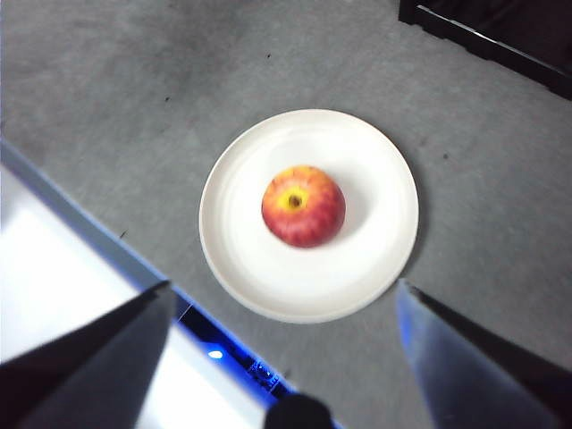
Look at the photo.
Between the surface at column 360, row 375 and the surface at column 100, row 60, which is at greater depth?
Looks like the surface at column 100, row 60.
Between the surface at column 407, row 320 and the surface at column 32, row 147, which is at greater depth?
Looks like the surface at column 32, row 147.
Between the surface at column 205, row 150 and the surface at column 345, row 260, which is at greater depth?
Looks like the surface at column 205, row 150.
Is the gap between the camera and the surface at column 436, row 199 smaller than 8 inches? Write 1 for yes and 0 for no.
0
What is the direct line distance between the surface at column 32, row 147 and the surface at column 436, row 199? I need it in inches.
roughly 17.4 inches
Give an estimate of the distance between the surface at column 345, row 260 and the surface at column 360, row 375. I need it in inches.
About 3.9 inches, straight-line.
